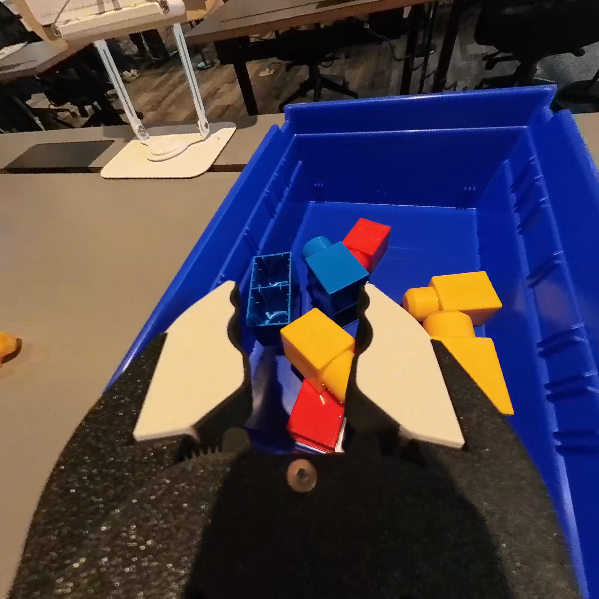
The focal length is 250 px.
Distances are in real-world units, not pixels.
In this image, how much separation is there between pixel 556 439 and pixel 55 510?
0.18m

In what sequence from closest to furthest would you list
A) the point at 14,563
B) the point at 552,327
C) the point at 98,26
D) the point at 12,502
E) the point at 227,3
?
the point at 552,327 → the point at 14,563 → the point at 12,502 → the point at 98,26 → the point at 227,3

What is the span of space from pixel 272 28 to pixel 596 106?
6.475ft

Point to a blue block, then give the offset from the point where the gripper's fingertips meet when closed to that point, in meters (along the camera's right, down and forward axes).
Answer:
[335, 269], offset (0.026, -0.011, 0.035)

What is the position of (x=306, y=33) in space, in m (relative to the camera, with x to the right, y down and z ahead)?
(0.038, -1.493, 1.409)

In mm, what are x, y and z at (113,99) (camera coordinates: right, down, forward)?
(-2305, -2479, 3108)

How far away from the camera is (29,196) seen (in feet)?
1.52

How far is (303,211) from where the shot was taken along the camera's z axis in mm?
297

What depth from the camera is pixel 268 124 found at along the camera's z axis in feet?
1.48

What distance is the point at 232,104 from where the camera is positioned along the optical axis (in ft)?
8.25

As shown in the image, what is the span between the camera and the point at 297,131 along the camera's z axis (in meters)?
0.25

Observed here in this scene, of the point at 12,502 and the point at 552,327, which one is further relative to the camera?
the point at 12,502

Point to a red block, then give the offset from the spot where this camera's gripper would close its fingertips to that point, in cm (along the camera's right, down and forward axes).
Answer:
[316, 418], offset (1.1, 8.4, 1.1)

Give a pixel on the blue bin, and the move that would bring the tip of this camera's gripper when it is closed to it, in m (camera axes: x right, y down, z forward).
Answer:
(534, 259), offset (0.151, -0.015, 0.018)

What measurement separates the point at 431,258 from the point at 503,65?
8.987ft

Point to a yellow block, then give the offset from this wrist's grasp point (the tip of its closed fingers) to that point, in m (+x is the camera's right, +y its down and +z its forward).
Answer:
[316,343], offset (0.011, 0.038, 0.012)

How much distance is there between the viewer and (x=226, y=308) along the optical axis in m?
0.10

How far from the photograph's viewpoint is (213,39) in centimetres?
125.6

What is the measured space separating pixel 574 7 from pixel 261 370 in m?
2.17

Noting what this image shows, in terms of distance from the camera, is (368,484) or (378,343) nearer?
(368,484)

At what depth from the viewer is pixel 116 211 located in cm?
38.7

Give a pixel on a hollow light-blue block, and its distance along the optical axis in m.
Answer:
(270, 288), 0.189 m
